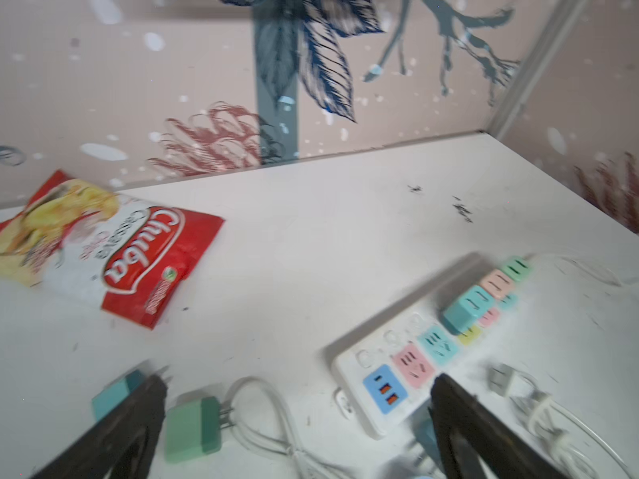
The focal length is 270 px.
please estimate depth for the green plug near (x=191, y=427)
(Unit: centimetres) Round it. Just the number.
24

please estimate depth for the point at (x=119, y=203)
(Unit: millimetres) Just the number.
371

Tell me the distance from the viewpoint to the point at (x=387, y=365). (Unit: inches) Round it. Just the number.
12

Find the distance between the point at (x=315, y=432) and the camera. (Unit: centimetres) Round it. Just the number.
28

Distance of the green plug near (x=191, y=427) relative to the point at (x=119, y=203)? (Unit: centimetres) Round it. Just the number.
31

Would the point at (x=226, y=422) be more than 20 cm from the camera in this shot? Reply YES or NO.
YES

